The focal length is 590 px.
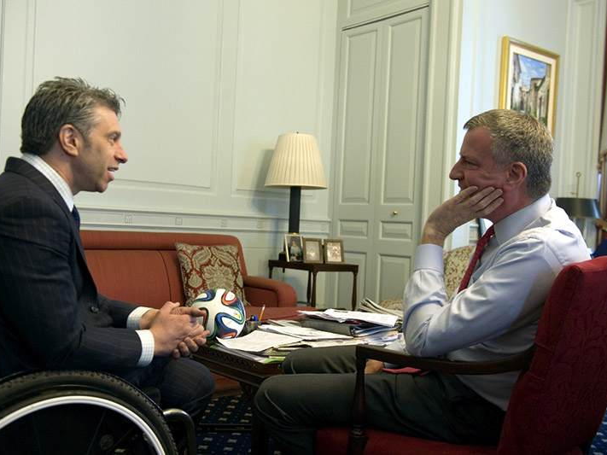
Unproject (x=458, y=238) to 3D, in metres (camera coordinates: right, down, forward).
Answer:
(1.15, 0.08, 4.42)

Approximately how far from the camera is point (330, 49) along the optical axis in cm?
524

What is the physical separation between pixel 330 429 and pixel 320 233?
12.3 ft

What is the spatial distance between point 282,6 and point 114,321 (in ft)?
12.3

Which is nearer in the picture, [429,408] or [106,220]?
[429,408]

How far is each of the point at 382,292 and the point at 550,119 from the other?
2239mm

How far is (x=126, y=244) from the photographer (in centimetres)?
370

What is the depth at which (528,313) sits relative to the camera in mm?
1371

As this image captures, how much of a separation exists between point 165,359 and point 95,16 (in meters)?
2.97

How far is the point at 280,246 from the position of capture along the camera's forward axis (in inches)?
194

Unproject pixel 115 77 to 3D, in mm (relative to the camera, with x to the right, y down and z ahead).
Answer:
(-1252, -1002, 3898)

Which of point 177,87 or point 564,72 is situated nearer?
point 177,87

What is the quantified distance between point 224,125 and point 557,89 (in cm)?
314

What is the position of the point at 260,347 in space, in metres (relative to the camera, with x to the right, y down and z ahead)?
(-0.14, 0.40, 1.96)

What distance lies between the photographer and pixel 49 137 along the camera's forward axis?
138cm

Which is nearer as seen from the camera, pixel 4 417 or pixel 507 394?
pixel 4 417

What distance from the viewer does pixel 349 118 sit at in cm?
517

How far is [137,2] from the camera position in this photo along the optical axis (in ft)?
13.1

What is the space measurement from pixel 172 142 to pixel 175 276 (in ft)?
3.39

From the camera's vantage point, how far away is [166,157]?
13.7 ft

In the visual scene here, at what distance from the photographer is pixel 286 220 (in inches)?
195

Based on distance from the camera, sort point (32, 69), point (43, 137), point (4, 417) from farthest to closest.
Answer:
point (32, 69) → point (43, 137) → point (4, 417)

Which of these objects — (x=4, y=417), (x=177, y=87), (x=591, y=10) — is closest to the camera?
(x=4, y=417)
